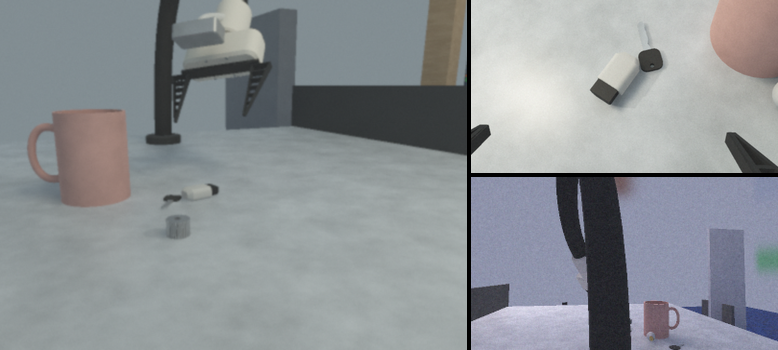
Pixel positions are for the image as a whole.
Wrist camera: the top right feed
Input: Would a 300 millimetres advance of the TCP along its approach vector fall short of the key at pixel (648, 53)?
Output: No
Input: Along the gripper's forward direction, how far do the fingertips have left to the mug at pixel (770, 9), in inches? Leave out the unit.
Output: 2.2
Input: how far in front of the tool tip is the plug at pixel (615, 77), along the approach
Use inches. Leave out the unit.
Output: 4.0
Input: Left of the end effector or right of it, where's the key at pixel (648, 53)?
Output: right
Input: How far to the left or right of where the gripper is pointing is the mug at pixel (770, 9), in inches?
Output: 3.5 right
